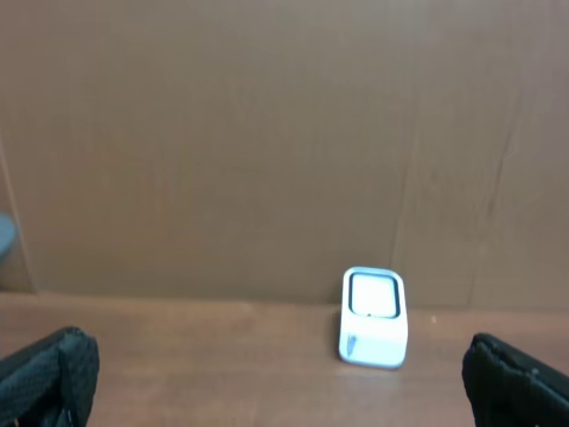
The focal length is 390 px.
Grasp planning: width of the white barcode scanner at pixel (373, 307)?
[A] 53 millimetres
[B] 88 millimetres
B
